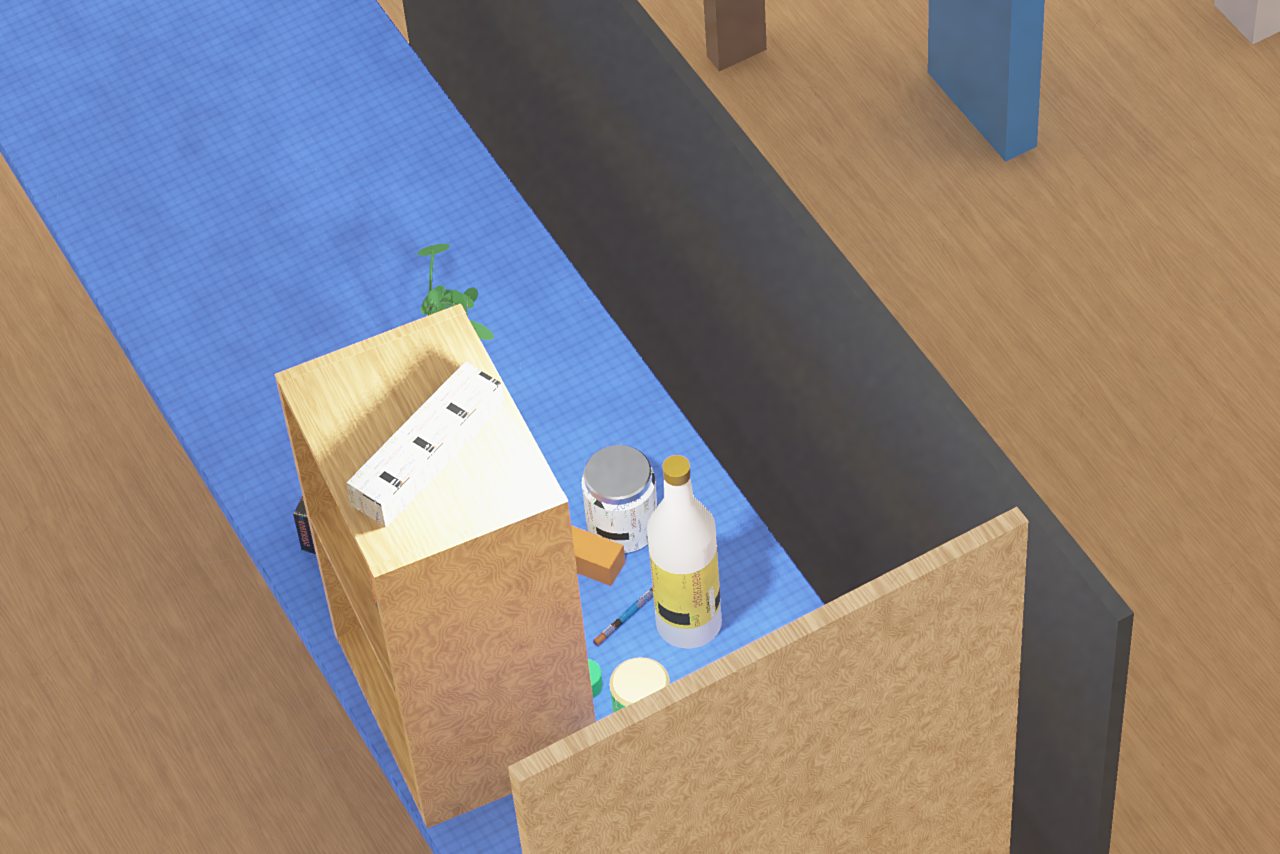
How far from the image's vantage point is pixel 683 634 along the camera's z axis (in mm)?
3901

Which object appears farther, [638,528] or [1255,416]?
[1255,416]

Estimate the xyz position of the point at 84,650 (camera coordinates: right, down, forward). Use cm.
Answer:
(-82.6, 33.2, 508.4)

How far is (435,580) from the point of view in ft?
11.34

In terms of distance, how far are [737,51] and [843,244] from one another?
0.43 meters

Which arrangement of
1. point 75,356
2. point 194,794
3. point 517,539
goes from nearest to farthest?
point 517,539 → point 194,794 → point 75,356

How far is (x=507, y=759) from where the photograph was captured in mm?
3763

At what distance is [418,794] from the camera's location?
3.75 m

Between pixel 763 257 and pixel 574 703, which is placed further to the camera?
pixel 763 257

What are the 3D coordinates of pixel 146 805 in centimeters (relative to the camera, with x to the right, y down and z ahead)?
(-70.9, 54.4, 491.5)

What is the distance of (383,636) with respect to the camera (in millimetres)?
3653

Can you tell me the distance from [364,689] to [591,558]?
0.994 ft

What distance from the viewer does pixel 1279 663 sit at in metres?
4.95

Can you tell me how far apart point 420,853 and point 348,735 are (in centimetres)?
23.0

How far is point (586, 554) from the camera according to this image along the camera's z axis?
3964 millimetres

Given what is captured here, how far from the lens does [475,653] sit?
358.4cm

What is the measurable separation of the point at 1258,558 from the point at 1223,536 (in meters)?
0.06
